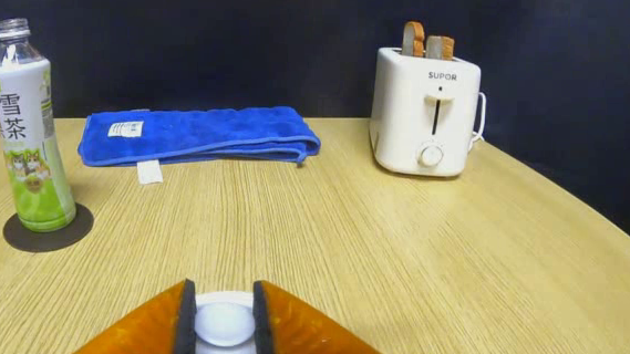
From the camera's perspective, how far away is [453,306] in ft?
0.808

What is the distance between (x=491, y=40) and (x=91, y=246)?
784 millimetres

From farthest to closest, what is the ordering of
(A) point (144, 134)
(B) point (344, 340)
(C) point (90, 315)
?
(A) point (144, 134)
(C) point (90, 315)
(B) point (344, 340)

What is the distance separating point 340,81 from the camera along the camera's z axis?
2.091 feet

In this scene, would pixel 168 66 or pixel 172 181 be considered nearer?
pixel 172 181

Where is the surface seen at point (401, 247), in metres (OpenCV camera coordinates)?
(0.084, 0.075, 0.323)

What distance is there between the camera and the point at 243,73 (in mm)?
587

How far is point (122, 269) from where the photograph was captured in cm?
24.8

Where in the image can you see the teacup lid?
(225, 324)

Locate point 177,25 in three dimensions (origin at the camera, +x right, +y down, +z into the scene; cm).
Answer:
(-22.0, -28.8, 51.1)

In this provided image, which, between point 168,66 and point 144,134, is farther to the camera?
point 168,66

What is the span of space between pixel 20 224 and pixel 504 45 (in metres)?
0.886

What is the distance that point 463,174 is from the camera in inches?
19.67

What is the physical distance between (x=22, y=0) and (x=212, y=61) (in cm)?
39.9

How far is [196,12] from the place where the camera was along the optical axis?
0.505 m

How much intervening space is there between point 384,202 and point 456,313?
0.616ft

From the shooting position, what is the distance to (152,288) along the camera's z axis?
9.26 inches

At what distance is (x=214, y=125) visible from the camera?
52.7 cm
